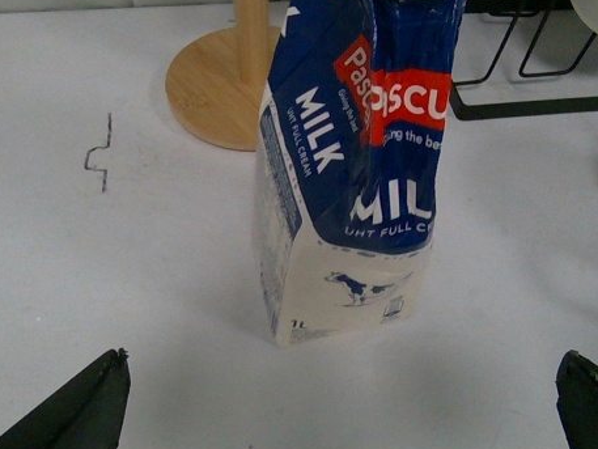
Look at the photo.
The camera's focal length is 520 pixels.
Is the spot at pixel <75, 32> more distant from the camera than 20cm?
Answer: Yes.
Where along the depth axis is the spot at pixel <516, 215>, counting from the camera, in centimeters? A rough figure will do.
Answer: Around 32cm.
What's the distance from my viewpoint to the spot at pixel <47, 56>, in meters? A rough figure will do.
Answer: Somewhere near 0.40m.
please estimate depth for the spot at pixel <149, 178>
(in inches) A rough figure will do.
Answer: The camera is 13in from the spot at pixel <149, 178>.
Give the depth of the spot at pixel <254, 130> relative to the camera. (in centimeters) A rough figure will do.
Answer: 34cm from the camera.
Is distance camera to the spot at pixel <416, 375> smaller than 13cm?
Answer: No.
